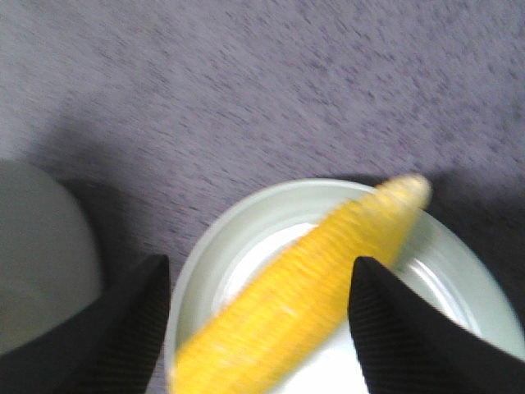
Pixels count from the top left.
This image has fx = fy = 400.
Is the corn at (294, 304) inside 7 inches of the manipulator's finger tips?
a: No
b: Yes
b

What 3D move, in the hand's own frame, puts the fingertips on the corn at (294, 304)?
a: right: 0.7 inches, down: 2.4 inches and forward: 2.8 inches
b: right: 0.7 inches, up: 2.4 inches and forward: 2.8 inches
a

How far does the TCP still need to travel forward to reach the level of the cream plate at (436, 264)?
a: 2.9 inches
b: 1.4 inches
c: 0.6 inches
a

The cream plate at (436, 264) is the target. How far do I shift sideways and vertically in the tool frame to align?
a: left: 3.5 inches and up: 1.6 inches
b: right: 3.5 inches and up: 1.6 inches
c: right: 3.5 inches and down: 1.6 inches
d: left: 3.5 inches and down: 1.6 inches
c

